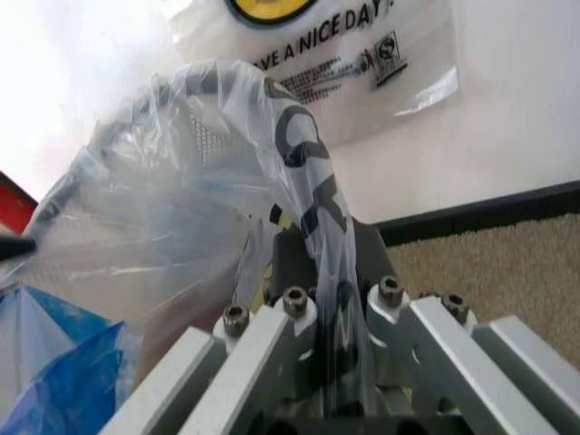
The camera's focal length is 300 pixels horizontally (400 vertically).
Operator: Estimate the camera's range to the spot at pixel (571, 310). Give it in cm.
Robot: 39.0 centimeters.
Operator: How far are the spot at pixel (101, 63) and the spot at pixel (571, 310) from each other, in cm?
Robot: 72.4 centimeters.
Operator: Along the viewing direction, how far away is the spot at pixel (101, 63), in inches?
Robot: 18.0 inches.
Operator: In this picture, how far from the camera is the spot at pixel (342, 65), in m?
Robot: 0.357 meters.
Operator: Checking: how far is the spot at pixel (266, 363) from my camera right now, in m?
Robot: 0.067 meters.
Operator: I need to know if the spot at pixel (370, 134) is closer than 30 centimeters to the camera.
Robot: No.
